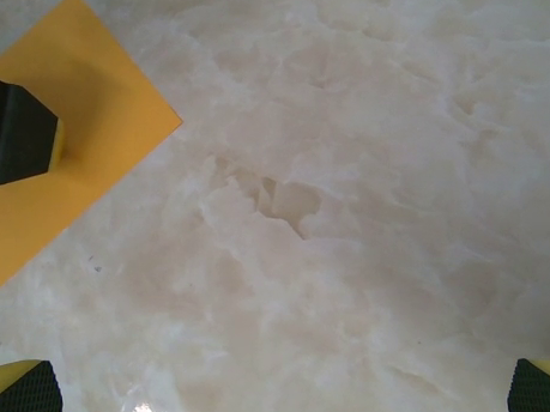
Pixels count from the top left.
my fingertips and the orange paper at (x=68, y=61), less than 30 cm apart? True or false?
False.
